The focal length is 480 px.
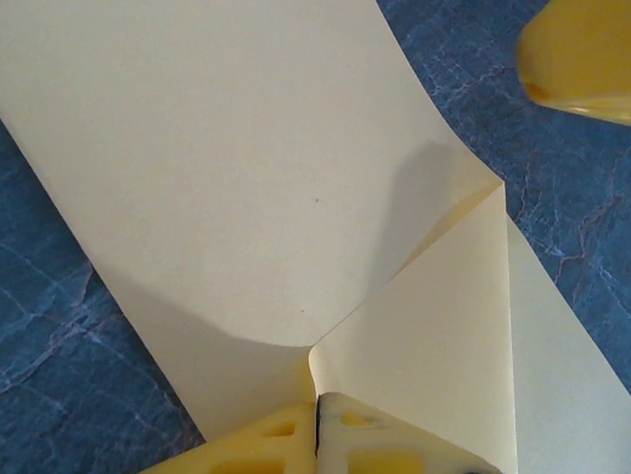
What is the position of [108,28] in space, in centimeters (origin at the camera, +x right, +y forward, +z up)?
(-4.3, 10.1, 4.4)

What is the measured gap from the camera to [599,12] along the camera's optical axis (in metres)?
0.085

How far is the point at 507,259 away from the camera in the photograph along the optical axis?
4.96 inches

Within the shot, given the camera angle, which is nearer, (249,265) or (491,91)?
(249,265)

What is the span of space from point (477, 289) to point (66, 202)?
0.311 feet

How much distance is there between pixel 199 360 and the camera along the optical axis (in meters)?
0.090

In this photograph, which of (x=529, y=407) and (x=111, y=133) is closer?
(x=111, y=133)

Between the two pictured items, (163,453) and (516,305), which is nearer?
(163,453)

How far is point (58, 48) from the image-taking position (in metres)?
0.096

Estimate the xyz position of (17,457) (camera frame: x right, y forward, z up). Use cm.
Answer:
(-4.8, 7.6, -3.6)

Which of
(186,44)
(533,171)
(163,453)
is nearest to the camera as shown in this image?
(163,453)

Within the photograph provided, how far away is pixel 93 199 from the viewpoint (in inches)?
3.59

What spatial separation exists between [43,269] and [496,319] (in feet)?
0.334

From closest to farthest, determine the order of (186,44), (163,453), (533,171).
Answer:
1. (163,453)
2. (186,44)
3. (533,171)

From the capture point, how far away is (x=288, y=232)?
10.4 cm

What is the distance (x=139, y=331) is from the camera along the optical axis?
0.088 metres

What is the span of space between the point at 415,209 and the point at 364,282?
0.025 meters

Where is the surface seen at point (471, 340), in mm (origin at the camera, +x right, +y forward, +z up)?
(38, 115, -25)

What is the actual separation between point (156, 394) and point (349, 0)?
11.0 cm

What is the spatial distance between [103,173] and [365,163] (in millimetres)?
59

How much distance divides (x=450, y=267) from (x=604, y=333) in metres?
0.054

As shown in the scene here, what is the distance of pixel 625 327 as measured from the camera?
13.7cm

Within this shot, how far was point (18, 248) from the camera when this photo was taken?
8.5 centimetres
